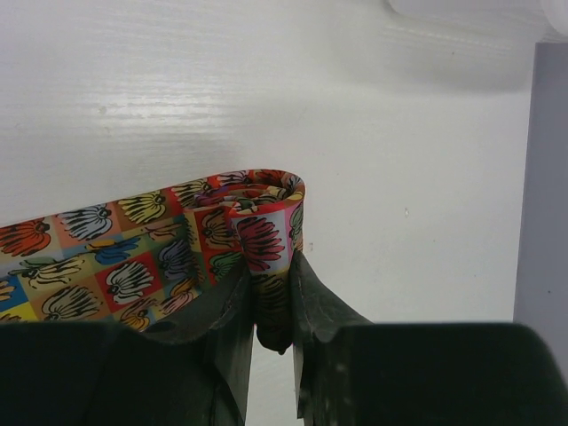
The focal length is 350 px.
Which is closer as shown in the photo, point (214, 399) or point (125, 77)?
point (214, 399)

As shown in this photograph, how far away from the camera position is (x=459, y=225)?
1.007ft

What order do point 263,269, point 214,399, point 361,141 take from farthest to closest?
1. point 361,141
2. point 263,269
3. point 214,399

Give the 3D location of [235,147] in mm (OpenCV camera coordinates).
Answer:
(-25, -34, 177)

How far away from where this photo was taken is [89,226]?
143mm

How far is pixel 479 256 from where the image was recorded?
0.336 m

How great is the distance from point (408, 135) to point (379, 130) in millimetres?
31

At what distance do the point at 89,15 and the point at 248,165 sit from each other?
9.1 cm

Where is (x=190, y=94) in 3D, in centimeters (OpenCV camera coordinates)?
(-4.4, -5.6, 16.1)

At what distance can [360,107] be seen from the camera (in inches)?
8.68

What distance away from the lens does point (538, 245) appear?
0.425m

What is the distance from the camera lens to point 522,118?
341 millimetres

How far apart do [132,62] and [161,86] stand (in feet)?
0.046

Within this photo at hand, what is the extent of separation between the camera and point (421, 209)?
0.890 ft

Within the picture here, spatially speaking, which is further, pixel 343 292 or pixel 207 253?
pixel 343 292

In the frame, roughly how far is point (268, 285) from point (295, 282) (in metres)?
0.019

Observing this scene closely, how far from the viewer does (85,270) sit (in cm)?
14.3

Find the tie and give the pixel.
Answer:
(116, 253)
